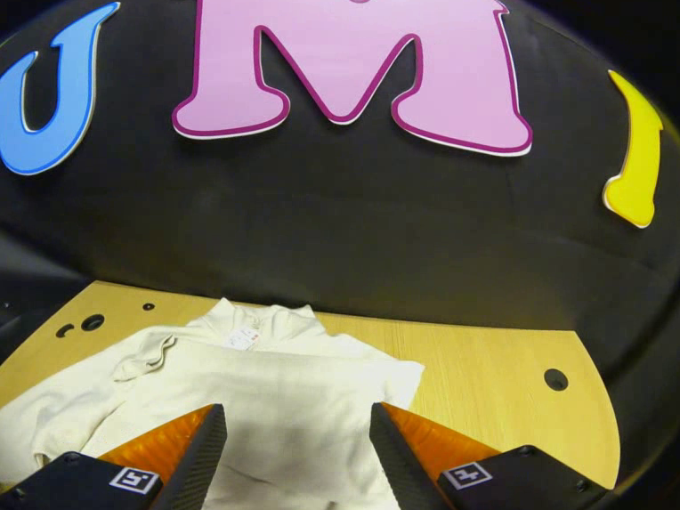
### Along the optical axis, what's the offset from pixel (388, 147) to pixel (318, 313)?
Approx. 21.6 cm

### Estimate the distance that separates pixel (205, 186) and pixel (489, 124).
Approx. 31.6 cm

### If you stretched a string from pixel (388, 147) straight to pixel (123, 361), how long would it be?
Approx. 45.2 cm

